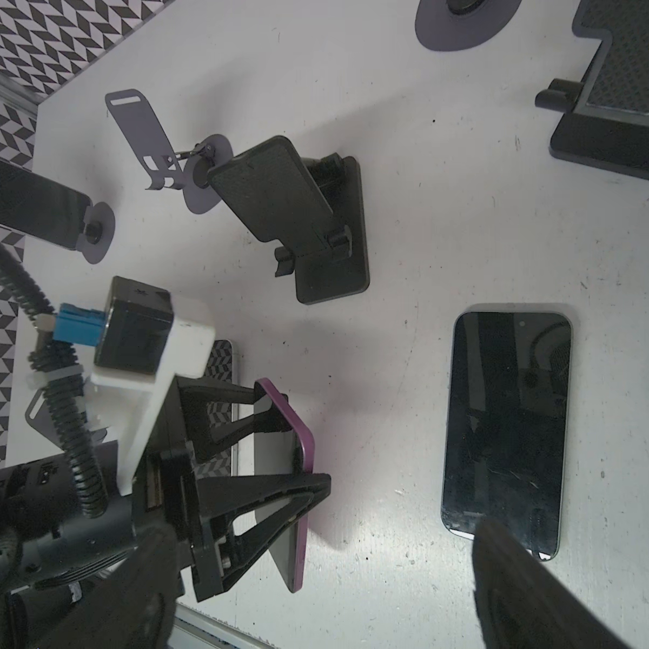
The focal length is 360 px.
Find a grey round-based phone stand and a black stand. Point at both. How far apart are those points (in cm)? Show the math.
Grey round-based phone stand: at (450, 30), depth ≈ 29.0 cm
Black stand: at (295, 199), depth ≈ 25.0 cm
Gap across the image ≈ 18.8 cm
Depth gap = 29.0 - 25.0 = 4.0 cm
Straight-line distance = sqrt(gap across the image^2 + depth gap^2) = sqrt(18.8^2 + 4.0^2) = 19.2 cm
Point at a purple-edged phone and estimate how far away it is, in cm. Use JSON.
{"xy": [284, 451], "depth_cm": 22.3}
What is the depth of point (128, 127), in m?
0.347
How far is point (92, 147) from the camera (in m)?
0.564
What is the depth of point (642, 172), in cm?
21.7
